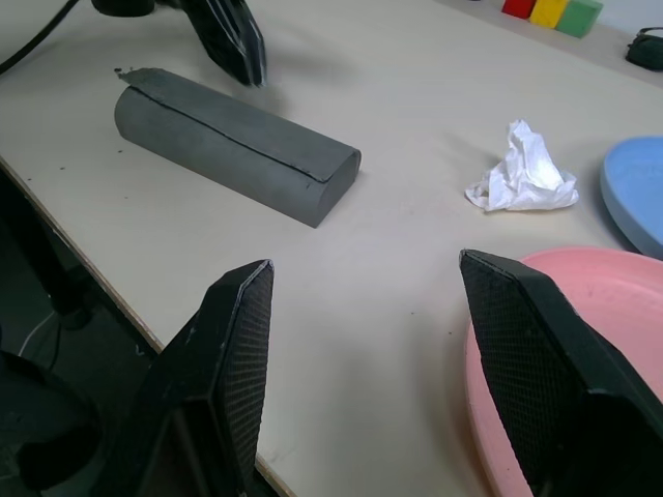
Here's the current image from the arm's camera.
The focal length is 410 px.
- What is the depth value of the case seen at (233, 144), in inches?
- 9.3 in, roughly.
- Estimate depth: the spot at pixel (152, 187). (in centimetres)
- The camera is 24.7 cm from the spot at pixel (152, 187).
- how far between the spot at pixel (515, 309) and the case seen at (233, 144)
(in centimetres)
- That's roughly 19.9 cm.
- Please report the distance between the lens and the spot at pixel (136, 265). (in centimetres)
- It's 20.7 cm away.
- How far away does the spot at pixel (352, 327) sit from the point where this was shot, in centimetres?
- Maybe 19.6 cm.
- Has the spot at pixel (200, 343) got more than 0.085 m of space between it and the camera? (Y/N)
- N
